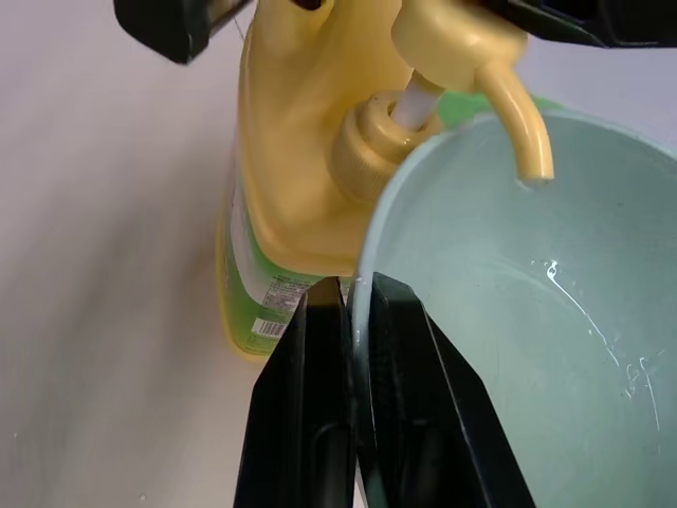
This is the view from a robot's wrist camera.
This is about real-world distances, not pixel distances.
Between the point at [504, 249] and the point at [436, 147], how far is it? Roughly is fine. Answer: Around 60 millimetres
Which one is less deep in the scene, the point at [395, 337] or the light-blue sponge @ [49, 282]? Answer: No light-blue sponge visible
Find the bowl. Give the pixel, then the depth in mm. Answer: [528, 276], 141 millimetres
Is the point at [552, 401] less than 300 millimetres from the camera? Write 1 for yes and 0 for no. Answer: 1
